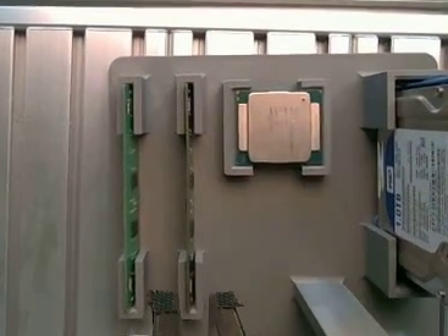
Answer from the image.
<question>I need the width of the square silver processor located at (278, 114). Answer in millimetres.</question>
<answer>About 38 mm across.</answer>
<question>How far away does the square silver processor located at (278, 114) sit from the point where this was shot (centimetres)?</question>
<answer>Estimated at 29.2 cm.</answer>
